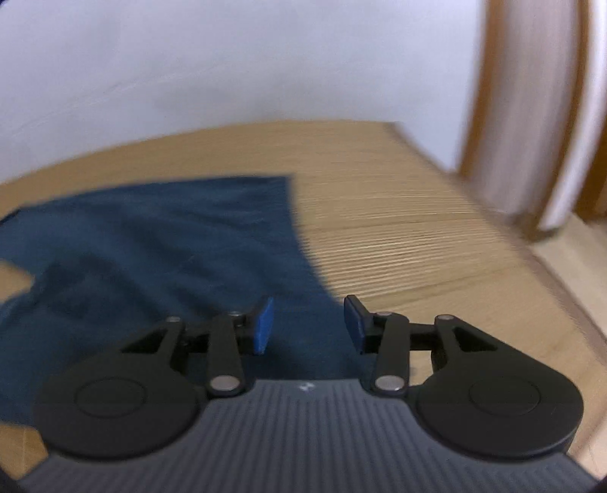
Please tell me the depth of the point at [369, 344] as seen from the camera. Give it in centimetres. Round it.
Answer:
The depth is 10 centimetres.
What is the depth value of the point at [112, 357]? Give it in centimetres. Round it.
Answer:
Estimated at 6 centimetres.
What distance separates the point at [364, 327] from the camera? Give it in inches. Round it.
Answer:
Somewhere near 4 inches.
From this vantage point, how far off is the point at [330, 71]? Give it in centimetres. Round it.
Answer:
Approximately 60 centimetres.
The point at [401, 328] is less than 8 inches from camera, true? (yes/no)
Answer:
yes
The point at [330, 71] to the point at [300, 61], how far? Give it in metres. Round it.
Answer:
Around 0.09 metres, point to point.
